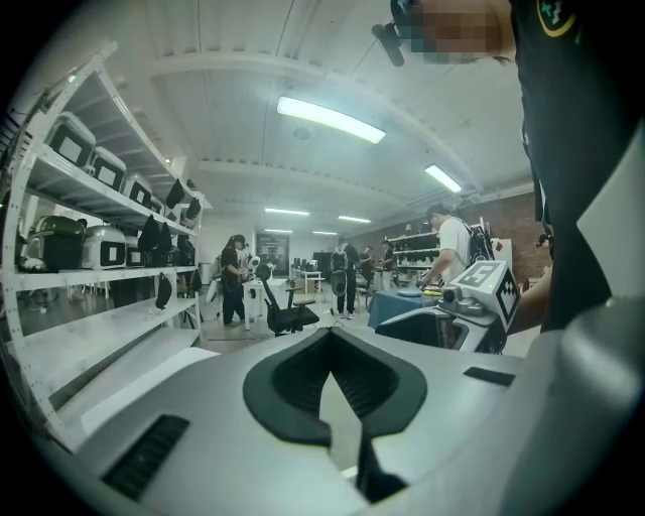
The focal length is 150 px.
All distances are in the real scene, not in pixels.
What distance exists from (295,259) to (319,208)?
1.74 metres

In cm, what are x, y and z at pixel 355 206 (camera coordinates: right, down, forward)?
(84.3, -136.5, 412.2)

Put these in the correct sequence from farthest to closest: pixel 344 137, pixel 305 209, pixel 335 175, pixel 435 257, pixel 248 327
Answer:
pixel 305 209, pixel 435 257, pixel 335 175, pixel 248 327, pixel 344 137

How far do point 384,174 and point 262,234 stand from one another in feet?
11.89

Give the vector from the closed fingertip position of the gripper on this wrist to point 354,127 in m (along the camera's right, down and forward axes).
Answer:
(0.292, -1.372, 1.187)

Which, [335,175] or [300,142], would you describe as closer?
[300,142]

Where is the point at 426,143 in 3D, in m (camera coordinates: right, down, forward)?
(1.372, -1.504, 1.565)

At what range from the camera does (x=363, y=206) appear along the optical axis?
13.355 ft

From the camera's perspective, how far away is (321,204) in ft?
13.16

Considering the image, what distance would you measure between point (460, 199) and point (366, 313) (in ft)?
11.29

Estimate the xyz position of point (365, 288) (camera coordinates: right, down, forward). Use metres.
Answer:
(1.028, 0.871, 3.784)

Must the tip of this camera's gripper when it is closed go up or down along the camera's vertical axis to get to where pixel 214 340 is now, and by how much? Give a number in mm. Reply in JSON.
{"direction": "down", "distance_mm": 1112}

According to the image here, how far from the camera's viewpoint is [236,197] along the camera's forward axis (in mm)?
3367

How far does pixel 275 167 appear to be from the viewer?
247.8 centimetres

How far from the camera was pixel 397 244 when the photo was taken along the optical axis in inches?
169.76

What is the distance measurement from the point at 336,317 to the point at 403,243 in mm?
2878

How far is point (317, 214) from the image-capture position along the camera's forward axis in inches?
191.14

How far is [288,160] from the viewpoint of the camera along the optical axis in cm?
231.7

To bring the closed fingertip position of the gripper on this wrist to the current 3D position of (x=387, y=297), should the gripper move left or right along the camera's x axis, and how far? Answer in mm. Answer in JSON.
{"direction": "right", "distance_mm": 588}

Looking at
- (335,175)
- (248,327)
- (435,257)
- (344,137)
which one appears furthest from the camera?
(435,257)

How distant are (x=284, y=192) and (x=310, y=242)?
193.2 cm

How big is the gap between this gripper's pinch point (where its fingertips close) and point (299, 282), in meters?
4.85

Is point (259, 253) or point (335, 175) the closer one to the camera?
point (335, 175)

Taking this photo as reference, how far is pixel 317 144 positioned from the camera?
6.392 feet

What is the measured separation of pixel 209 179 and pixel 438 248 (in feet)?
17.32

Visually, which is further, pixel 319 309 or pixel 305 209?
pixel 305 209

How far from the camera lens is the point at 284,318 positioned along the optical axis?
1.58m
